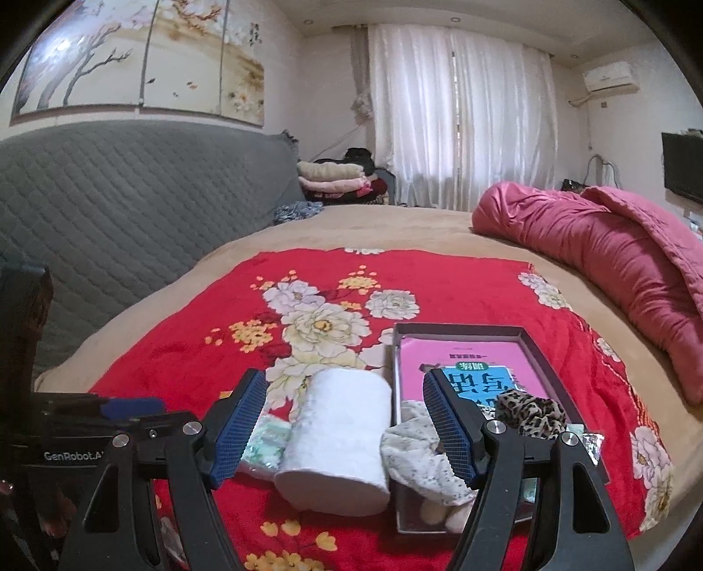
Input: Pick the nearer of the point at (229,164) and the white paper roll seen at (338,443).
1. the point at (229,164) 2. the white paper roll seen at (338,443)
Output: 2
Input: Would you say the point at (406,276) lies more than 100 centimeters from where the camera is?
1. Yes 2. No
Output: 2
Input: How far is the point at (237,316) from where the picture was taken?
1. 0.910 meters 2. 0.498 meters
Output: 2
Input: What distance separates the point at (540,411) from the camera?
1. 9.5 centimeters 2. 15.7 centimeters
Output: 2
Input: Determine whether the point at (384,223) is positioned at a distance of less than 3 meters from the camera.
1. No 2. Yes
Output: 2
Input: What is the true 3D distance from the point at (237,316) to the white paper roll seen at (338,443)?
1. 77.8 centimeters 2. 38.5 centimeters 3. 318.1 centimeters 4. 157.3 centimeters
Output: 2
